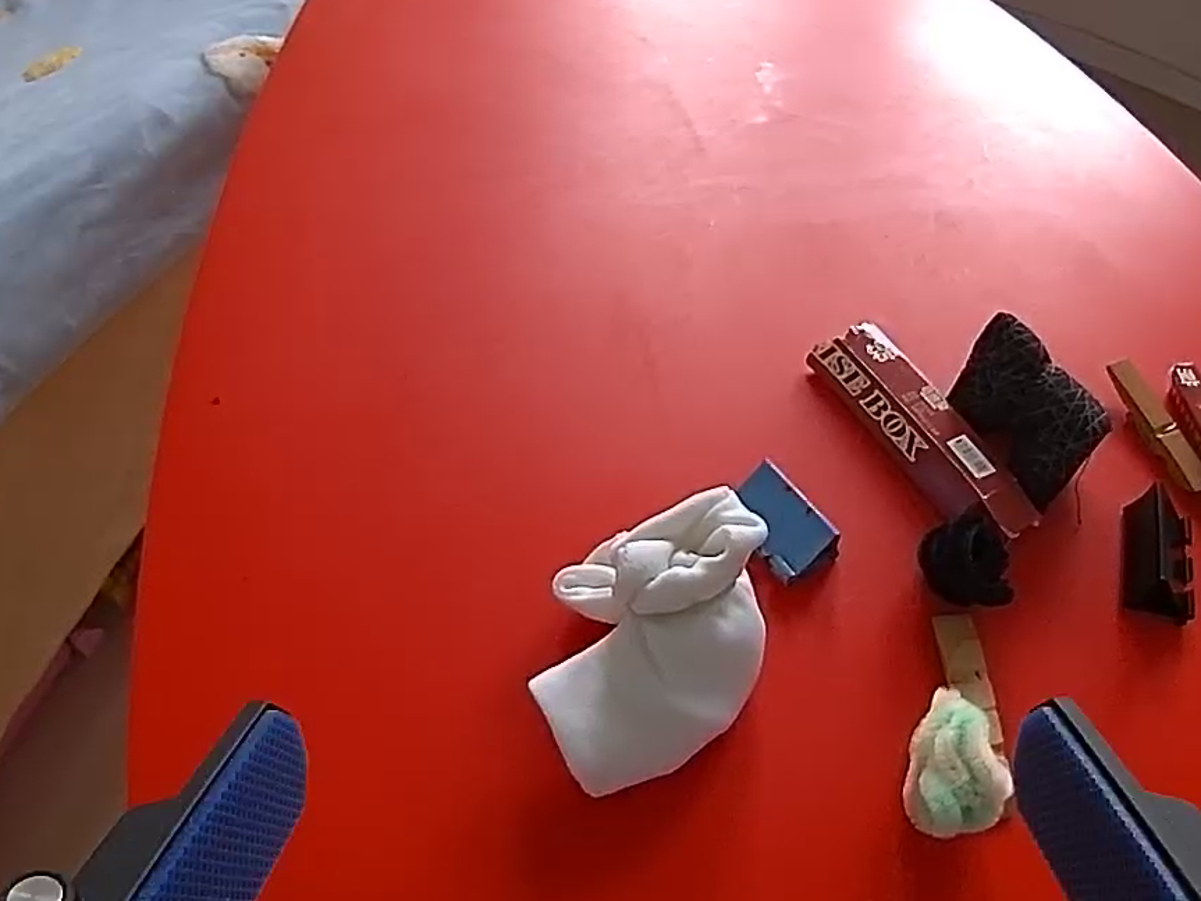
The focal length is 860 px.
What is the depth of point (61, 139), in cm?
47.0
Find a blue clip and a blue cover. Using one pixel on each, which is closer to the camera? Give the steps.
Blue clip: pixel (800, 542), depth ≈ 23.4 cm
Blue cover: pixel (50, 197), depth ≈ 44.7 cm
Compare the depths: 23.4 < 44.7
Closer to the camera: blue clip
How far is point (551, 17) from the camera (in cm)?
48.1
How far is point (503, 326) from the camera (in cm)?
29.7
